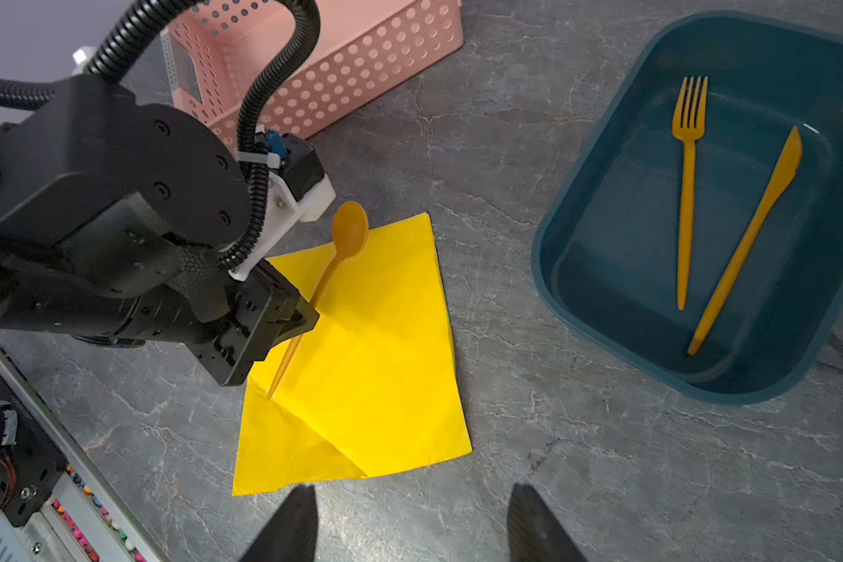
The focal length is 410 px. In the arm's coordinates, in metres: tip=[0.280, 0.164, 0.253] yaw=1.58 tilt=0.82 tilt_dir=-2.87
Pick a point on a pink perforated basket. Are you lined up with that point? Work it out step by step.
Pink perforated basket: at (389, 47)
Going straight down, the gripper lands at: (491, 445)
Error right in the picture ≈ -0.070 m
Error up in the picture ≈ 0.331 m
Picture right, in the arm's axes = (cos(yaw), sin(yaw)) = (cos(1.58), sin(1.58)) = (-0.009, 1.000)
Picture up, in the arm's axes = (-sin(yaw), cos(yaw)) = (-1.000, -0.009)
Move = error right * picture right + error up * picture up = -0.070 * (-0.009, 1.000) + 0.331 * (-1.000, -0.009) = (-0.330, -0.073) m
Goal = tip + move = (0.280, 0.164) + (-0.330, -0.073) = (-0.050, 0.091) m
Distance to move = sqrt((-0.330)^2 + (-0.073)^2) = 0.338 m
Lined up (within 0.02 m)? 0.338 >= 0.02, so no
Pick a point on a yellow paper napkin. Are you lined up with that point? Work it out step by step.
Yellow paper napkin: at (375, 365)
Going straight down, the gripper lands at: (491, 445)
Error right in the picture ≈ -0.094 m
Error up in the picture ≈ 0.059 m
Picture right, in the arm's axes = (cos(yaw), sin(yaw)) = (cos(1.58), sin(1.58)) = (-0.009, 1.000)
Picture up, in the arm's axes = (-sin(yaw), cos(yaw)) = (-1.000, -0.009)
Move = error right * picture right + error up * picture up = -0.094 * (-0.009, 1.000) + 0.059 * (-1.000, -0.009) = (-0.058, -0.095) m
Goal = tip + move = (0.280, 0.164) + (-0.058, -0.095) = (0.222, 0.069) m
Distance to move = sqrt((-0.058)^2 + (-0.095)^2) = 0.111 m
Lined up (within 0.02 m)? 0.111 >= 0.02, so no
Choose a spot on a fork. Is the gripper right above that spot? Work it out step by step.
Fork: at (686, 187)
Going straight down, the gripper lands at: (491, 445)
Error right in the picture ≈ 0.163 m
Error up in the picture ≈ 0.179 m
Picture right, in the arm's axes = (cos(yaw), sin(yaw)) = (cos(1.58), sin(1.58)) = (-0.009, 1.000)
Picture up, in the arm's axes = (-sin(yaw), cos(yaw)) = (-1.000, -0.009)
Move = error right * picture right + error up * picture up = 0.163 * (-0.009, 1.000) + 0.179 * (-1.000, -0.009) = (-0.180, 0.161) m
Goal = tip + move = (0.280, 0.164) + (-0.180, 0.161) = (0.100, 0.325) m
Distance to move = sqrt((-0.180)^2 + 0.161^2) = 0.241 m
Lined up (within 0.02 m)? 0.241 >= 0.02, so no
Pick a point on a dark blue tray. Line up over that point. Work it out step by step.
Dark blue tray: at (540, 251)
Going straight down, the gripper lands at: (491, 445)
Error right in the picture ≈ 0.047 m
Error up in the picture ≈ 0.122 m
Picture right, in the arm's axes = (cos(yaw), sin(yaw)) = (cos(1.58), sin(1.58)) = (-0.009, 1.000)
Picture up, in the arm's axes = (-sin(yaw), cos(yaw)) = (-1.000, -0.009)
Move = error right * picture right + error up * picture up = 0.047 * (-0.009, 1.000) + 0.122 * (-1.000, -0.009) = (-0.122, 0.046) m
Goal = tip + move = (0.280, 0.164) + (-0.122, 0.046) = (0.158, 0.210) m
Distance to move = sqrt((-0.122)^2 + 0.046^2) = 0.130 m
Lined up to begin with (within 0.02 m)? 0.130 >= 0.02, so no
